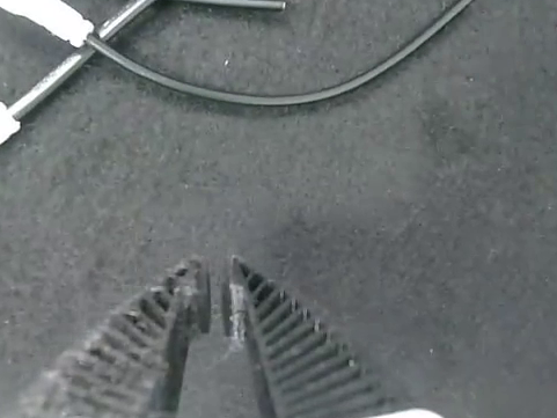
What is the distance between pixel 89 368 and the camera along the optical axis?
90mm

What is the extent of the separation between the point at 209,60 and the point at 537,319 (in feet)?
0.429

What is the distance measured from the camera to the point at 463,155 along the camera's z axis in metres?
0.169

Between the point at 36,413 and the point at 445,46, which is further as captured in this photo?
the point at 445,46

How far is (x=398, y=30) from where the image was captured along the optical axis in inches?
6.58

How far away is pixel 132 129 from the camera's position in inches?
6.15

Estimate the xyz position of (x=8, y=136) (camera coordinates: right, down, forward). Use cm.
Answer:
(-7.8, -2.1, 15.0)

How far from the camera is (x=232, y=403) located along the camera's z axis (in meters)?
0.159

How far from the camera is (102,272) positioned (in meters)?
0.155

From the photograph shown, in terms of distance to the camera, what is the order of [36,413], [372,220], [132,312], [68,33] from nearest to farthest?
[36,413]
[132,312]
[68,33]
[372,220]

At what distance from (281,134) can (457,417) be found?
10.3cm

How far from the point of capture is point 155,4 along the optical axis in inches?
6.21

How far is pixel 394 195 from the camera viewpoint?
6.54 inches

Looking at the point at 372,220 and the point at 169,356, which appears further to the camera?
the point at 372,220

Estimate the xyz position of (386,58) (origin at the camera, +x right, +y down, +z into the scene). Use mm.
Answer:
(34, -47, 166)

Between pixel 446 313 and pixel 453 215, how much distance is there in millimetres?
30

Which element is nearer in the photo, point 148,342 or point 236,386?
point 148,342

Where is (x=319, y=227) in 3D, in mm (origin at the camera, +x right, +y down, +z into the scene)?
(12, 6, 163)

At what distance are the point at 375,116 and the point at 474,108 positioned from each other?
0.032 metres

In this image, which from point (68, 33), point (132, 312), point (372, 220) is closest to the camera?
point (132, 312)

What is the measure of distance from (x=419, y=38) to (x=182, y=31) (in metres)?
0.073

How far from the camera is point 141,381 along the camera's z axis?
89 mm

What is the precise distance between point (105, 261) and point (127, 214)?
15 mm
